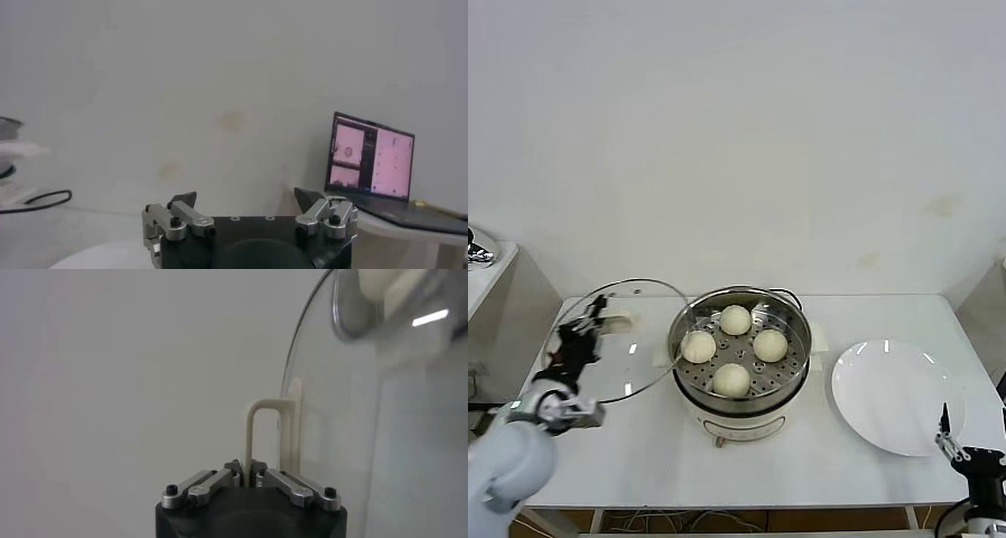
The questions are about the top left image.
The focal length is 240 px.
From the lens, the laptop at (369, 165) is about 79 centimeters away.
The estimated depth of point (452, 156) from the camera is 100 centimeters.
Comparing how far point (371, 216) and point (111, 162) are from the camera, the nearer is point (371, 216).
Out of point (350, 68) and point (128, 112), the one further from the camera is point (350, 68).
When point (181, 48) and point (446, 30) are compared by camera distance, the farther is point (446, 30).
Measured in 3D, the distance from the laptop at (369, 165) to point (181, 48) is 70 centimeters.
